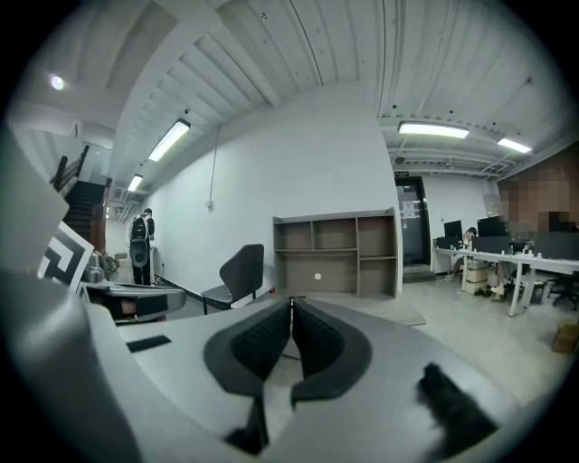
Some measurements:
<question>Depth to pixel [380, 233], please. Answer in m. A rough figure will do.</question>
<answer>0.9 m</answer>
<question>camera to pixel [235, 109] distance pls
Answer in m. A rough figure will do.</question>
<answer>1.5 m</answer>
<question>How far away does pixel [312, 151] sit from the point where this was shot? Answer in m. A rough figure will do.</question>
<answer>1.1 m</answer>
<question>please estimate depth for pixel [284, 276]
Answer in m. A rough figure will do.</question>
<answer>1.2 m</answer>
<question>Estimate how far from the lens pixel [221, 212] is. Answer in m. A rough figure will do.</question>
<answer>1.5 m</answer>
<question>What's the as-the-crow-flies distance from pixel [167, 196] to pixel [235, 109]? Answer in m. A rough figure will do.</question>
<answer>2.2 m</answer>
